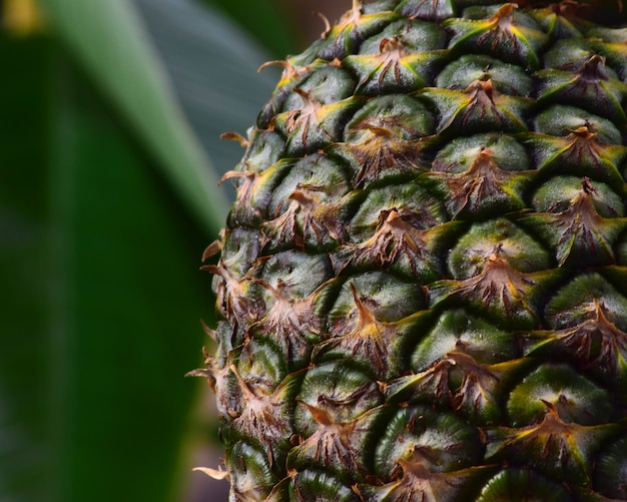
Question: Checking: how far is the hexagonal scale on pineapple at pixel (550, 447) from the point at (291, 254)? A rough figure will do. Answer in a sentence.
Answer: As the crow flies, the hexagonal scale on pineapple at pixel (550, 447) to the point at (291, 254) is 3 inches.

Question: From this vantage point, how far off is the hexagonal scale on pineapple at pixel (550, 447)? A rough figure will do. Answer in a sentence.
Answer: The estimated depth of the hexagonal scale on pineapple at pixel (550, 447) from the camera is 10 inches.

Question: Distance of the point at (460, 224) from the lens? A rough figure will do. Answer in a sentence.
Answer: From the lens, the point at (460, 224) is about 11 inches away.

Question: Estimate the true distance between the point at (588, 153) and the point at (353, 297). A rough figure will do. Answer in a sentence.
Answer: The 3D distance between the point at (588, 153) and the point at (353, 297) comes to 2 inches.

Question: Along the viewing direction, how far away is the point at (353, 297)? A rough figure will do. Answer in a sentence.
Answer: The camera sees the point at (353, 297) at a depth of 11 inches.

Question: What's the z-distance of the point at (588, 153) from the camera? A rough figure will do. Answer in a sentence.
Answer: Looking through the camera, the point at (588, 153) is about 11 inches away.

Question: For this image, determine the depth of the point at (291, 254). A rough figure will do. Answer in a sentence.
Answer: The point at (291, 254) is at a depth of 11 inches.

